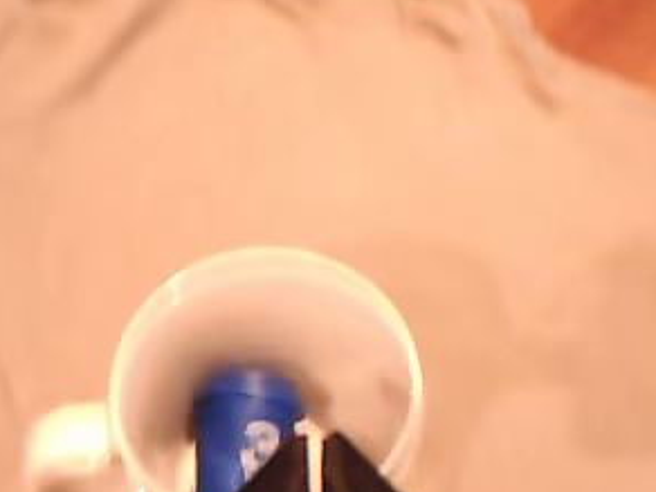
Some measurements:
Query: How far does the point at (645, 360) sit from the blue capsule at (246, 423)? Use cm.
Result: 14.7 cm.
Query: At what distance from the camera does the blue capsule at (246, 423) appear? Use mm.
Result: 287 mm.
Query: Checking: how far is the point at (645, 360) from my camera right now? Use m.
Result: 0.352 m.
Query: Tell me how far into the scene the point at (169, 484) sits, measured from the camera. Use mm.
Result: 304 mm.
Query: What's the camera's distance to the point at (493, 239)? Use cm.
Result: 37.9 cm.
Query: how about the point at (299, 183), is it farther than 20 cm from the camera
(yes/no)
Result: Yes.
